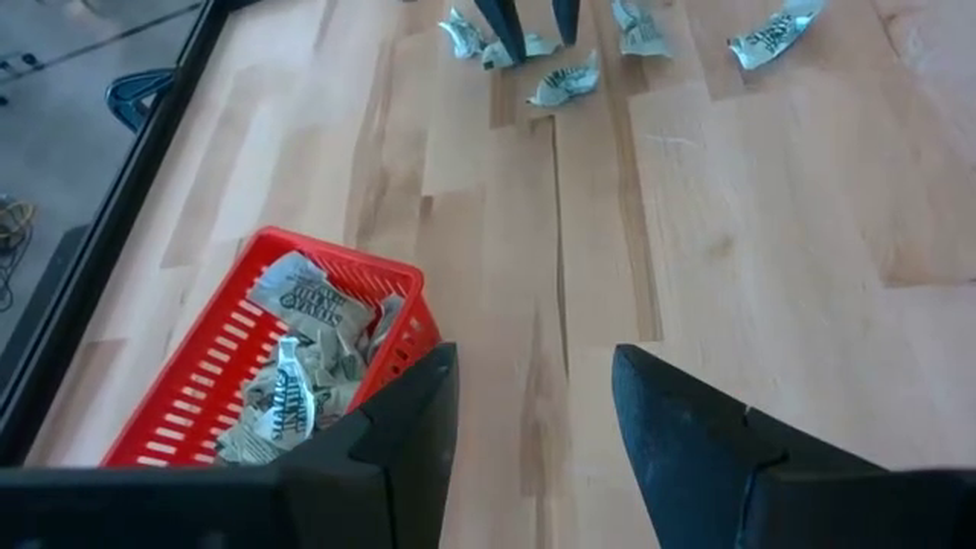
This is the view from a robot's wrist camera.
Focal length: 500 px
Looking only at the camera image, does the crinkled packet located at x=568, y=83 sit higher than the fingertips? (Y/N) Y
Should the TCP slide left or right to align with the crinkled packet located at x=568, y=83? right
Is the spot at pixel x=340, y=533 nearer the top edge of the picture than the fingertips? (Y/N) N
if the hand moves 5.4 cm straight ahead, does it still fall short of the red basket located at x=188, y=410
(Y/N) Y
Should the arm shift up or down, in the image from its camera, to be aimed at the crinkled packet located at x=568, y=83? up
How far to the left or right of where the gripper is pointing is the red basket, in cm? left by 15.9 cm
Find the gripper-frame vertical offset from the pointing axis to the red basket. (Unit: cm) down by 8.7 cm
